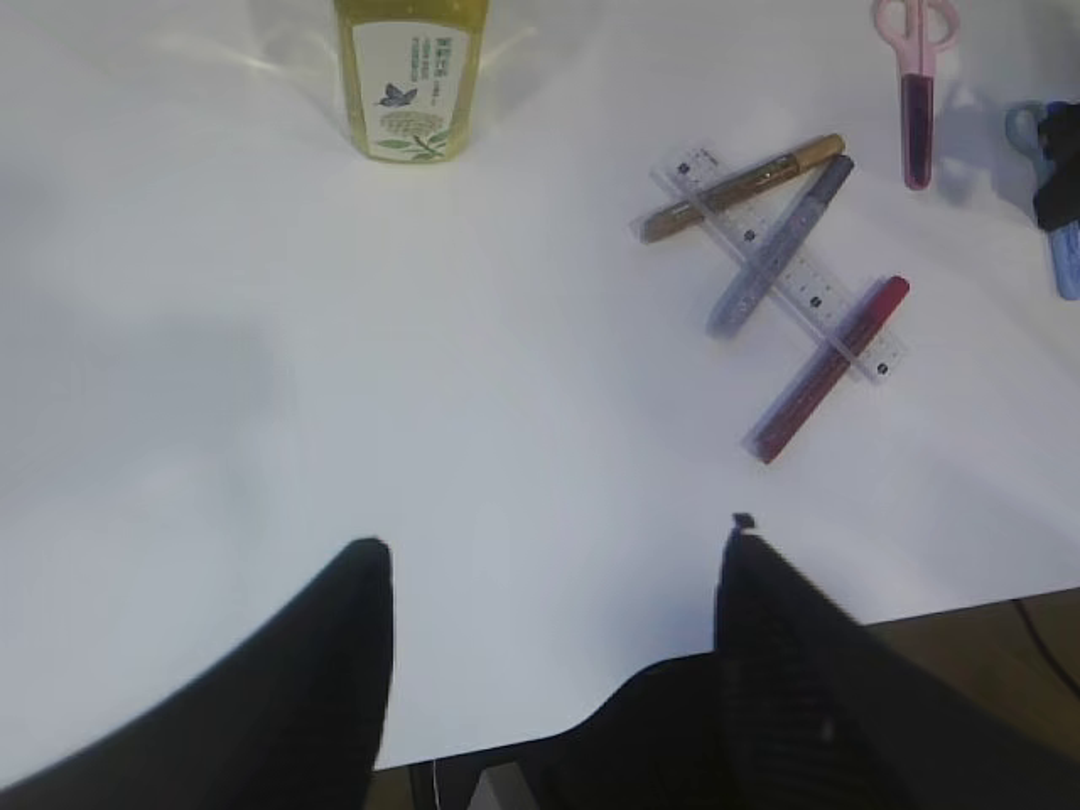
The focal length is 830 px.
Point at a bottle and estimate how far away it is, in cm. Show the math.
Pixel: (410, 51)
Edge pixels: (345, 81), (473, 81)
Size in the image = 473 - 345 = 128 px
Real size ≈ 5.3 cm
Distance from the camera = focal length × real size / size in the image = 830 × 5.3 / 128 = 34.4 cm
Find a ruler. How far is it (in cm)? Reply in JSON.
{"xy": [687, 172], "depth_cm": 44.7}
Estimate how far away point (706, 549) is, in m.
0.422
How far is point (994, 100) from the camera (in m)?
0.499
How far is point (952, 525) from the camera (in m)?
0.448
